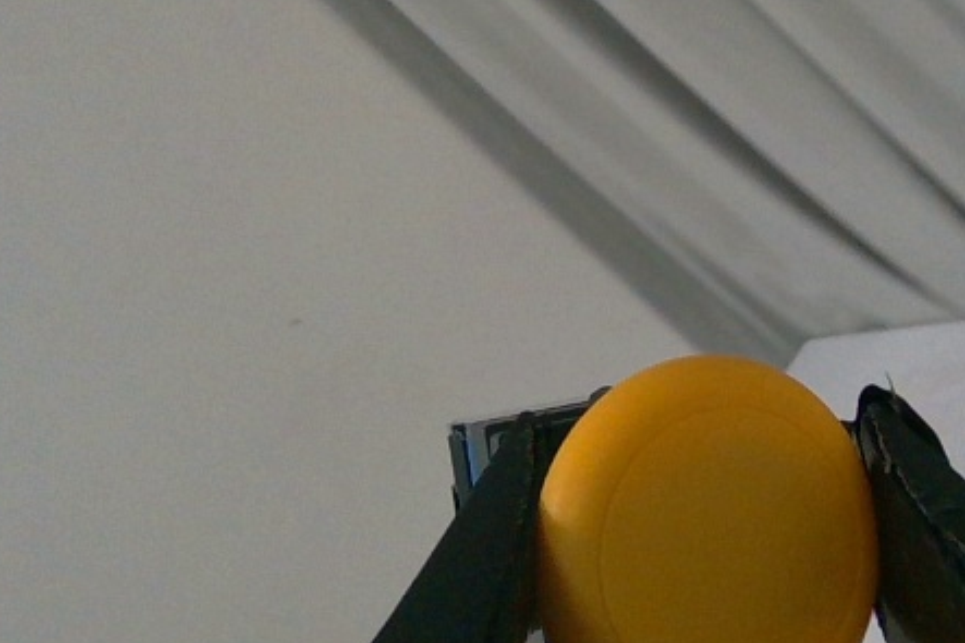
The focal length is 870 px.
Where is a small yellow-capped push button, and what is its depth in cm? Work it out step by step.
Pixel: (709, 524)
Edges: (541, 549), (874, 549)
Size in pixels = 874 - 541 = 333 px
Actual size ~ 3.3 cm
Distance = focal length * actual size / size in pixels = 870 * 3.3 / 333 = 8.6 cm
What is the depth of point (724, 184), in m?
0.74
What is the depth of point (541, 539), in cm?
8.3
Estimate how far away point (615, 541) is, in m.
0.08
